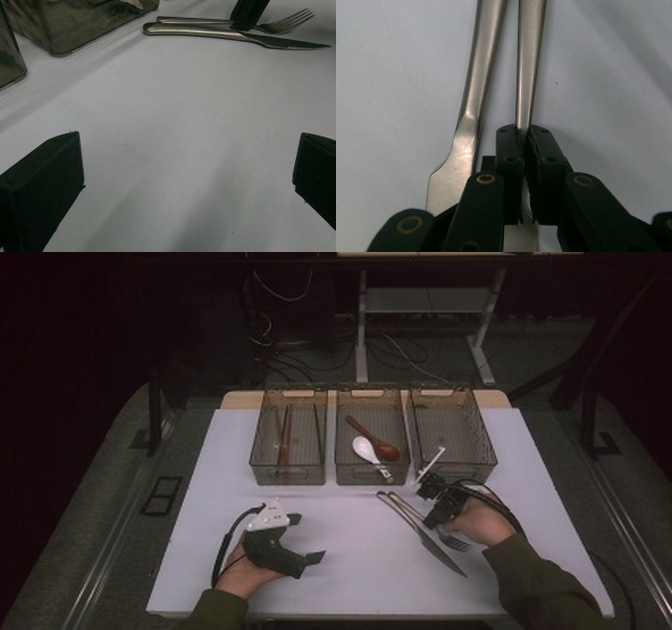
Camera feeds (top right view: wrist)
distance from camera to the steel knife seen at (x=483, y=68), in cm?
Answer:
10.3 centimetres
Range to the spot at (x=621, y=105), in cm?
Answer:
10.3 centimetres
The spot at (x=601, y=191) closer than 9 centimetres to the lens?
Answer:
yes
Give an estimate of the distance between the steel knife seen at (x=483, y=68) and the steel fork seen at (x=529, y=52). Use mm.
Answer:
22 millimetres
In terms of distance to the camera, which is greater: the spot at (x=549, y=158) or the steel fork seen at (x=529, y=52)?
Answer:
the steel fork seen at (x=529, y=52)
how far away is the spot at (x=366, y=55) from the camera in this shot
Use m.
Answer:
0.106 metres
